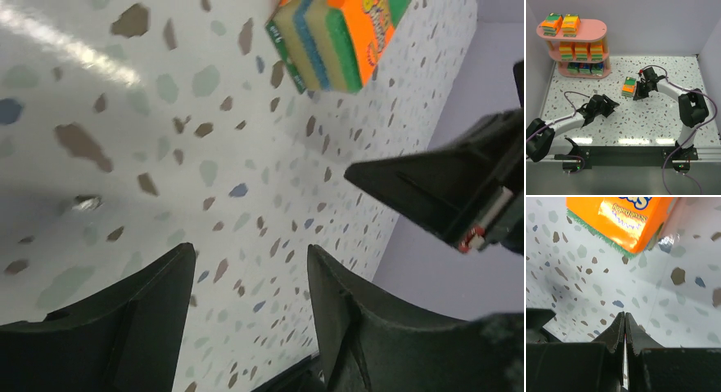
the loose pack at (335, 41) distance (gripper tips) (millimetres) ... 140
